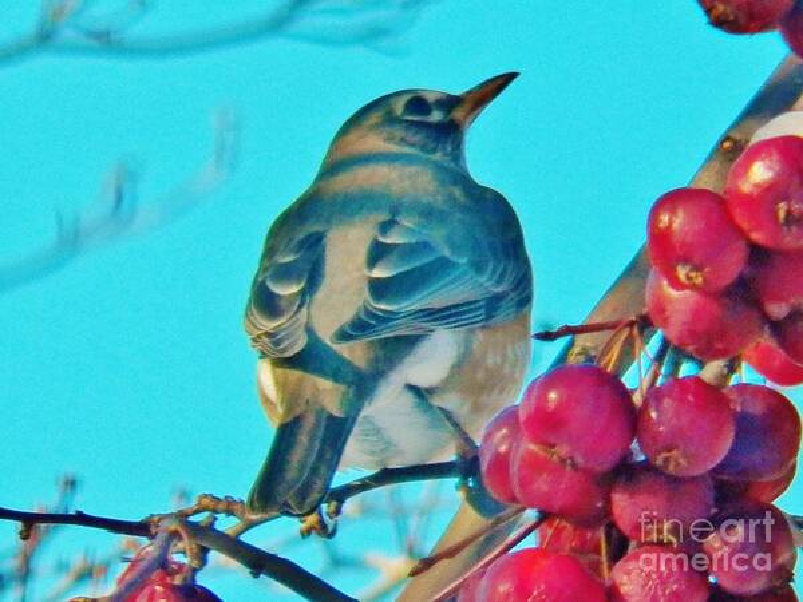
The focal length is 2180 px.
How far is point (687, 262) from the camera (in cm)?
39.7
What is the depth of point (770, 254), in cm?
39.9
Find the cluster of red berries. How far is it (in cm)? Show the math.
Location: (644, 491)
Edges: (491, 491), (788, 483)
Size in the image = √((788 - 491)² + (491 - 483)²) = 297 px
Real size ≈ 5.4 cm
Depth = focal length · real size / size in the image = 2180 · 5.4 / 297 = 39.6 cm
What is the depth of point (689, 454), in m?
0.393
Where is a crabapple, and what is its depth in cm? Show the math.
Location: (580, 415)
Edges: (526, 391), (632, 440)
Size in the image = √((632 - 526)² + (440 - 391)²) = 117 px
Real size ≈ 2.1 cm
Depth = focal length · real size / size in the image = 2180 · 2.1 / 117 = 39.1 cm
